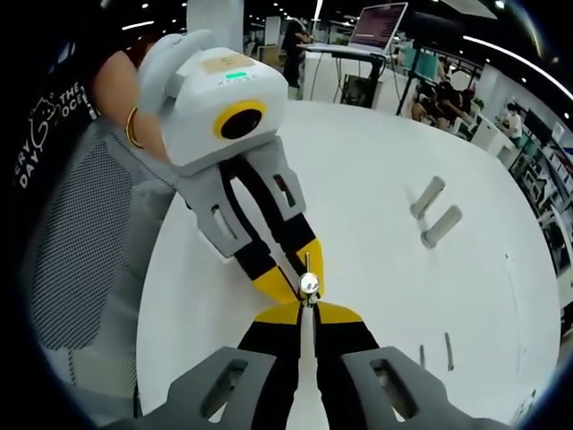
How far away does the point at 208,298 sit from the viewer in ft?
0.514

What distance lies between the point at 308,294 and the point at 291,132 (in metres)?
0.307

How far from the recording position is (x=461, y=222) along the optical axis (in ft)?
0.766

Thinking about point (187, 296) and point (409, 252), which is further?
point (409, 252)

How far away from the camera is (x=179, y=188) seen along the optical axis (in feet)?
0.335

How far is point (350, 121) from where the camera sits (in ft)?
1.271

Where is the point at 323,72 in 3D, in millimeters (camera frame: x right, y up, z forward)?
(245, 1442, 1446)

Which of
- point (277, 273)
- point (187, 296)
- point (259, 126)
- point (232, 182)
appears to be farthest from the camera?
point (232, 182)

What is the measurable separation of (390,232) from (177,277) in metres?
0.250

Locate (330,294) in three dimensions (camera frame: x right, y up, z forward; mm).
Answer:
(31, -72, 169)

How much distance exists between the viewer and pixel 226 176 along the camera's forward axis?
0.395ft

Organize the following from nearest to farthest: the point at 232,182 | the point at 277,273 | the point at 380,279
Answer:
the point at 277,273, the point at 380,279, the point at 232,182

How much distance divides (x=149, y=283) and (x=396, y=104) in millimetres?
2265

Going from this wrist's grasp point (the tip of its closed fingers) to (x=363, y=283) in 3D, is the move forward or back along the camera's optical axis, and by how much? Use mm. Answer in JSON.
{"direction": "forward", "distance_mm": 51}

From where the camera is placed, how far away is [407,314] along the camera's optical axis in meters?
0.155

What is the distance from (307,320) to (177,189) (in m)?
0.148

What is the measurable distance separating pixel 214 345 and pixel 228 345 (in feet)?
0.046

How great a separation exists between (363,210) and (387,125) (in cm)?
31.4

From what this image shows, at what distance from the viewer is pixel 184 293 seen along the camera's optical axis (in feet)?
0.513

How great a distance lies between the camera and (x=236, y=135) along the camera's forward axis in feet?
0.280

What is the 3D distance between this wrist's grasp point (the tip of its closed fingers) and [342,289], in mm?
61

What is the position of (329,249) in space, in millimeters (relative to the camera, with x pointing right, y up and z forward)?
(32, -32, 197)

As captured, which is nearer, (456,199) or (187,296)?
(187,296)

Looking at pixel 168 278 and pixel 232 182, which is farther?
pixel 232 182

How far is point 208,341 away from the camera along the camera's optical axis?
0.132m

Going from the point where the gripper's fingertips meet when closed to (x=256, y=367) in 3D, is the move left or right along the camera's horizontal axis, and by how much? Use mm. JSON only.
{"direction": "left", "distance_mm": 18}

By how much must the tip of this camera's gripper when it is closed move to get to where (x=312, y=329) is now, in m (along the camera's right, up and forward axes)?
(0.008, -0.037, 0.024)
